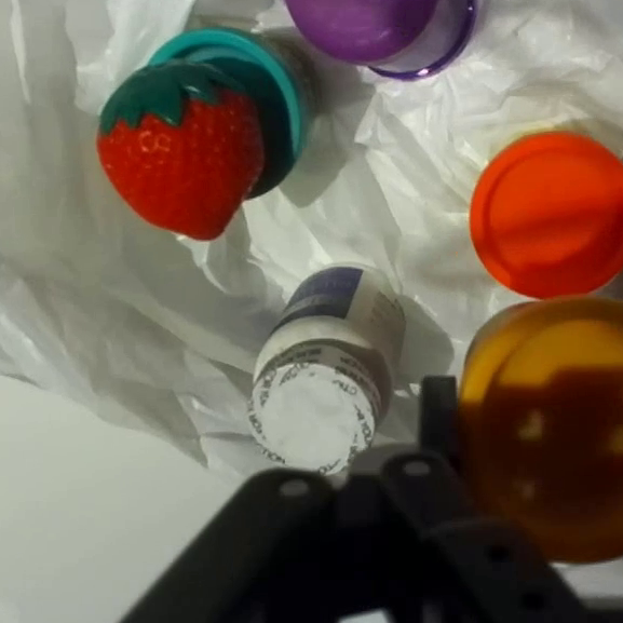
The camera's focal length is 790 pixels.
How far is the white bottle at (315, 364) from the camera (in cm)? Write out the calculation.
Real size: about 4.4 cm
Edges: (259, 352), (394, 381)
Size in the image = sqrt((394 - 259)^2 + (381 - 352)^2) = 138 px
Distance from the camera = focal length * real size / size in the image = 790 * 4.4 / 138 = 25.2 cm
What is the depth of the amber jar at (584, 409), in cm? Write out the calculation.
Real size: about 4.9 cm
Edges: (575, 297), (597, 561)
Size in the image = sqrt((597 - 575)^2 + (561 - 297)^2) = 265 px
Distance from the camera = focal length * real size / size in the image = 790 * 4.9 / 265 = 14.6 cm
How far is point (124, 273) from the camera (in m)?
0.29
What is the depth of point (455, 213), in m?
0.29
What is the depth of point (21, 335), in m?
0.23
